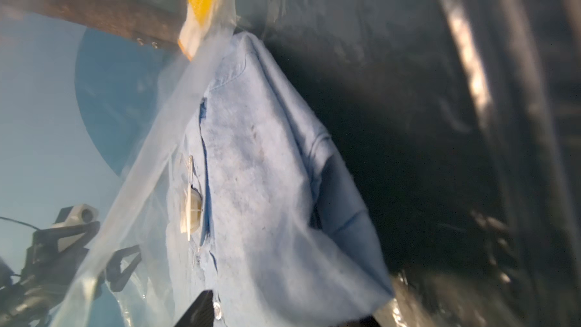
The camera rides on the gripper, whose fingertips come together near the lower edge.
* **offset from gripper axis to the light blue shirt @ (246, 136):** 1.4 cm to the left / 5.7 cm up
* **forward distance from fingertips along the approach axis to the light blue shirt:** 5.4 cm
